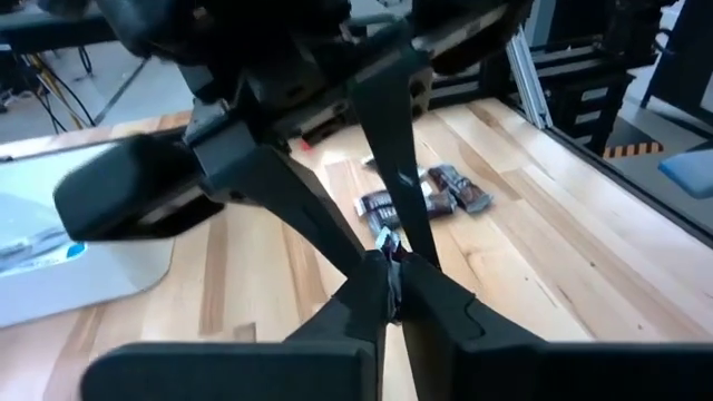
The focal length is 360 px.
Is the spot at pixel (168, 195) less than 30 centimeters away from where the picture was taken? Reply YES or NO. YES
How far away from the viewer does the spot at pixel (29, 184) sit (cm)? approximately 35.1 centimeters
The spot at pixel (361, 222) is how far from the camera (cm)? approximately 34.8 centimeters
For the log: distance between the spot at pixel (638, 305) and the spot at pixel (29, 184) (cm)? approximately 54.0 centimeters
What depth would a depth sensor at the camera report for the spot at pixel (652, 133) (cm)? approximately 189.5 centimeters
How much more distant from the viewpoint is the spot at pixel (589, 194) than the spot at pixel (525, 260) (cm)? approximately 5.4 centimeters
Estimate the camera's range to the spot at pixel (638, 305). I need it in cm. approximately 25.3 centimeters
